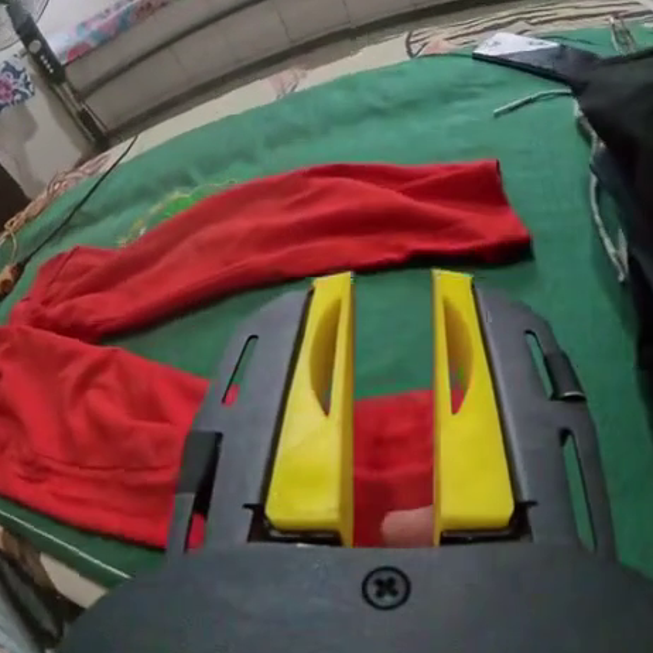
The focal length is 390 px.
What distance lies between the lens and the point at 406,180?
1.305 feet

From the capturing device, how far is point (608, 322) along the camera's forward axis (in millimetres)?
249

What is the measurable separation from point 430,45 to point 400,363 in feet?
2.284

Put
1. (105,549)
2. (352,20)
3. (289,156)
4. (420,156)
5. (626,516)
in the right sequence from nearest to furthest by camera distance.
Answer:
(626,516), (105,549), (420,156), (289,156), (352,20)

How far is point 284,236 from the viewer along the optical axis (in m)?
0.439

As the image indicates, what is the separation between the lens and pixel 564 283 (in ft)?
0.920

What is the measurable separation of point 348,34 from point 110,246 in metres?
1.147

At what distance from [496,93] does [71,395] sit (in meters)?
0.683

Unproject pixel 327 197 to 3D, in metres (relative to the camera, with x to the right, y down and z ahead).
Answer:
(-0.002, -0.149, 0.444)

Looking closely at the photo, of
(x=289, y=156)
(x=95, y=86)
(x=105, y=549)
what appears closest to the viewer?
(x=105, y=549)

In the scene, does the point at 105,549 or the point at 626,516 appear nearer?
the point at 626,516

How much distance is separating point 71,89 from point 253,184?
1.528 meters

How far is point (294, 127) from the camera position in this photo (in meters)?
0.612

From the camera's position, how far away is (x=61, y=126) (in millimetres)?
1598

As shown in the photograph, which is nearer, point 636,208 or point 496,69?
point 636,208

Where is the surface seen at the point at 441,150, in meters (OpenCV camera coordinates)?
(0.134, -0.211, 0.429)

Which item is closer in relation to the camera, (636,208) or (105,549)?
(636,208)

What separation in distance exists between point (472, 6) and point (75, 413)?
1544mm

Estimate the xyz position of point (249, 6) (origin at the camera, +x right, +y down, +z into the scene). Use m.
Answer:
(-0.336, -1.141, 1.151)

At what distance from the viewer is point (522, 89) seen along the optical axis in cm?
43.7

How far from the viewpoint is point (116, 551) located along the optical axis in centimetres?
31.6

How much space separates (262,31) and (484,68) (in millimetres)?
1136

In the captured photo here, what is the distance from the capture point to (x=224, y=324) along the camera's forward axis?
0.413 meters
